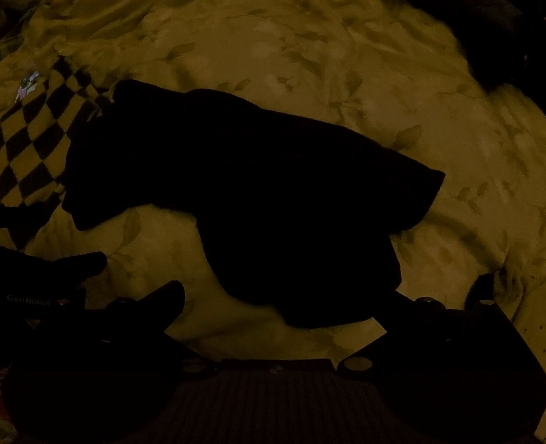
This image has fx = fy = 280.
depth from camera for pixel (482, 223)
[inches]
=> 9.8 inches
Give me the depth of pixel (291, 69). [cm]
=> 29.9 centimetres
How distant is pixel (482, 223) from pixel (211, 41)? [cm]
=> 39.4 centimetres
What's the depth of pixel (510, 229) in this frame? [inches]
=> 9.6 inches
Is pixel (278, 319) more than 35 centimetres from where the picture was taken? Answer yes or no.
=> no
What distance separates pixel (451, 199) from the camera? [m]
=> 0.259 metres
